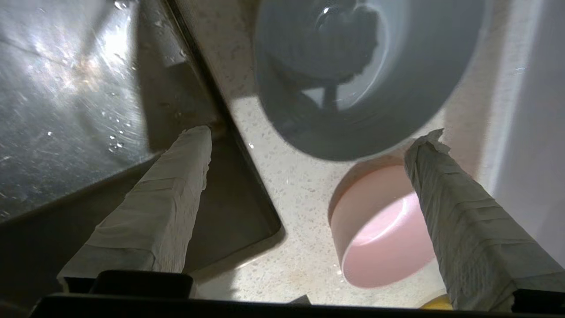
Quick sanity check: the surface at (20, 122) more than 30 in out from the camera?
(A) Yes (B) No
(B) No

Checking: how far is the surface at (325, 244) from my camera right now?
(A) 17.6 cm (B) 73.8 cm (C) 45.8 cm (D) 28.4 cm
(D) 28.4 cm

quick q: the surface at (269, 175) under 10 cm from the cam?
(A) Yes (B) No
(B) No

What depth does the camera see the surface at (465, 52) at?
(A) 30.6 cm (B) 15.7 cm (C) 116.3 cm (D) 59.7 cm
(B) 15.7 cm

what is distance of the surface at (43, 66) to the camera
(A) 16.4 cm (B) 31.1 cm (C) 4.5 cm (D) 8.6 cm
(B) 31.1 cm

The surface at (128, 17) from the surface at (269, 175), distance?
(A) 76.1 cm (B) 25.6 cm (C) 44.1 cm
(B) 25.6 cm

